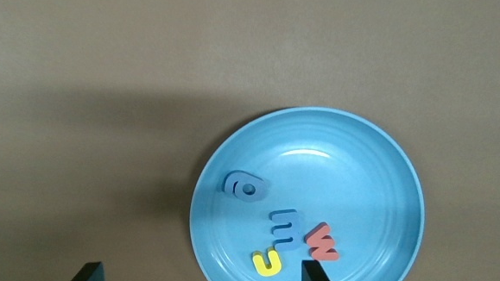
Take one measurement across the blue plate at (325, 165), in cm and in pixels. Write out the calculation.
True size ≈ 19.3 cm
Edges: (195, 252), (416, 177)
Apparent size = √((416 - 195)² + (252 - 177)²) = 233 px
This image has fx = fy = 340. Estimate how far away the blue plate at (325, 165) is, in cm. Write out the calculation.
Distance from the camera = focal length × true size / apparent size = 340 × 19.3 / 233 = 28.2 cm
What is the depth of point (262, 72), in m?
0.286
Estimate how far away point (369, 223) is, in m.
0.295
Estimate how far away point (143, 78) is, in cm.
28.9
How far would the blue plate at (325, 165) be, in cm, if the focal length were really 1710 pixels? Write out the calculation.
Distance from the camera = focal length × true size / apparent size = 1710 × 19.3 / 233 = 141.6 cm
